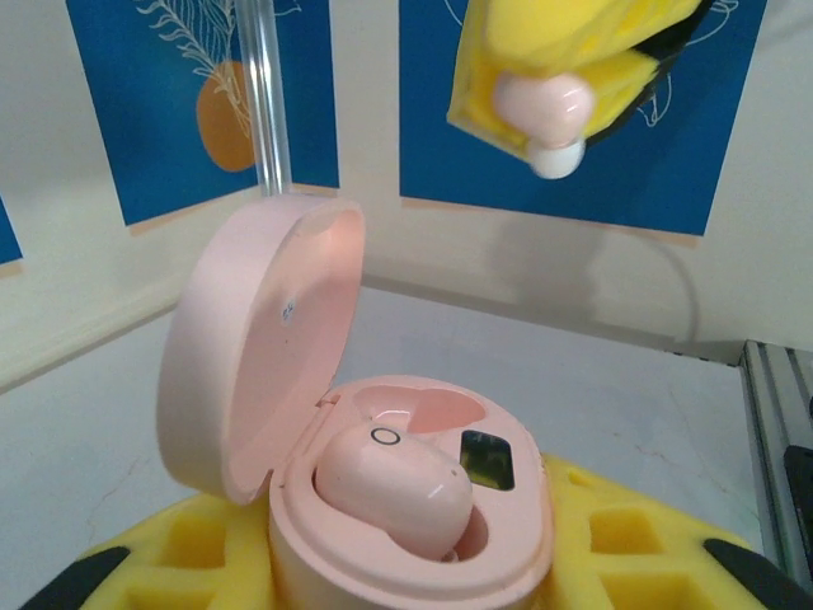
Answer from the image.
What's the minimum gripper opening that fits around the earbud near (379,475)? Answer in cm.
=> 1.4 centimeters
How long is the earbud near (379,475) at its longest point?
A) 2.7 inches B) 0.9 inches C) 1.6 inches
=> B)
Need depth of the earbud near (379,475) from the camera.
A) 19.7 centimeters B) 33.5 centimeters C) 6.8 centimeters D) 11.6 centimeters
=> C)
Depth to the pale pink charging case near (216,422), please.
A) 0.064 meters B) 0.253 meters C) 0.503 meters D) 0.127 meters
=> A)
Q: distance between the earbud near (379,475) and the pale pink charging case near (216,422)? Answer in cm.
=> 2.3 centimeters
